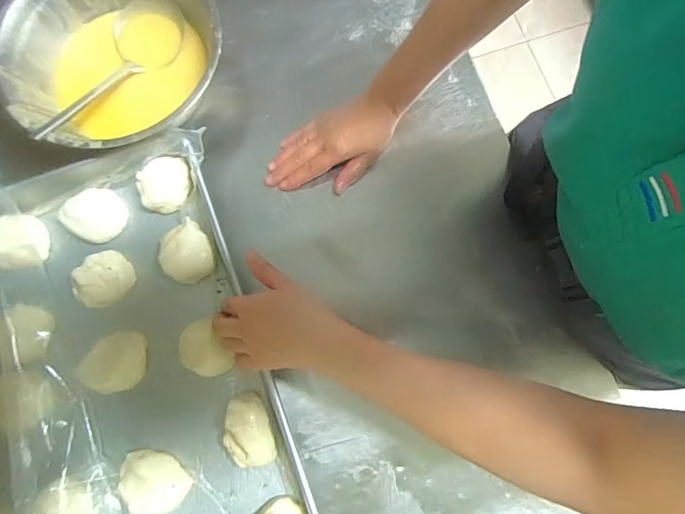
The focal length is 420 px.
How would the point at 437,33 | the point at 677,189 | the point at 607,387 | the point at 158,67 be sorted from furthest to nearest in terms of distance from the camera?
the point at 158,67
the point at 607,387
the point at 437,33
the point at 677,189

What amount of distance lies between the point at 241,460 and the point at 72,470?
17.2cm

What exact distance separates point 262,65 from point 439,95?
0.235 meters

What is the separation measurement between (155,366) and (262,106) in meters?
0.347

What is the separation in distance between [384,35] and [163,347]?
479 millimetres

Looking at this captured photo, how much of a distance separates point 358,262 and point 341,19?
33.0 cm

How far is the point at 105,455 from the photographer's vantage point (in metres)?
0.438

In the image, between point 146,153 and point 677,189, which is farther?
point 146,153

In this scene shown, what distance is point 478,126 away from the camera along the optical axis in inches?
20.65

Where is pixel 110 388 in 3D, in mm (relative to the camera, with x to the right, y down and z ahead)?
(-251, 143, 451)

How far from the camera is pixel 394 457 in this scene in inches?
17.88

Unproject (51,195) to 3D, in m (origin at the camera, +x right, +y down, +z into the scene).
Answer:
(-0.343, -0.072, 0.491)

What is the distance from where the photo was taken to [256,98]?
0.544 m

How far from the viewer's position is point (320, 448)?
1.487 feet

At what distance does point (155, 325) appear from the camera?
18.82 inches

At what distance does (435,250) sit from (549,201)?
0.454 ft

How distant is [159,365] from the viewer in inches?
18.43

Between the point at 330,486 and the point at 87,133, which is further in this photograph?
the point at 87,133

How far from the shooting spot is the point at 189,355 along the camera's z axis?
44.7 centimetres

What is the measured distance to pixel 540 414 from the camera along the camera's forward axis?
0.866 ft

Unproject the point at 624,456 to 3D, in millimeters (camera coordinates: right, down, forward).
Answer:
(156, 110, 230)

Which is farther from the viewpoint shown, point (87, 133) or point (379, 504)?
point (87, 133)

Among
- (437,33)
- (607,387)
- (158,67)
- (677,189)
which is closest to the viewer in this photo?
(677,189)
